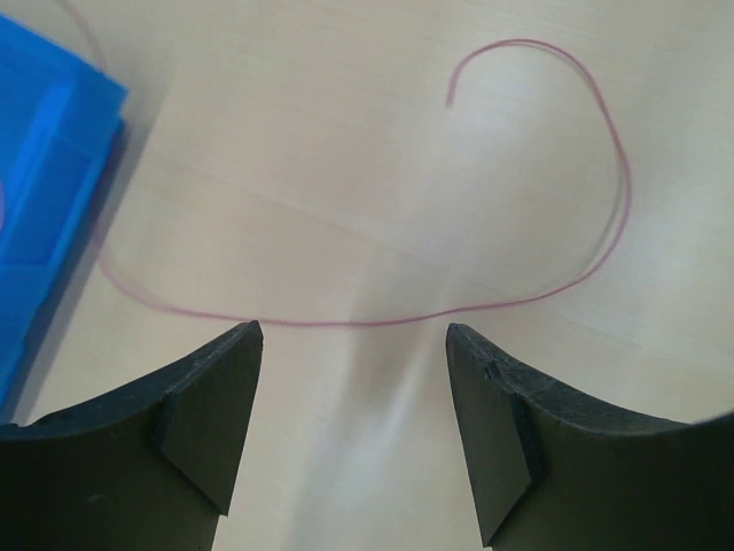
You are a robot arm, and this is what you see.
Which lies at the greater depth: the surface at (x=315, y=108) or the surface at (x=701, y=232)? The surface at (x=315, y=108)
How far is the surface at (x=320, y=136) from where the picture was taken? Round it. 25 centimeters
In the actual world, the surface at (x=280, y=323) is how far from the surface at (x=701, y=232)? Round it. 21 centimeters
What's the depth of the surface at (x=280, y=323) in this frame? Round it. 24 centimeters
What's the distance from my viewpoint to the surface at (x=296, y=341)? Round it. 24 centimeters
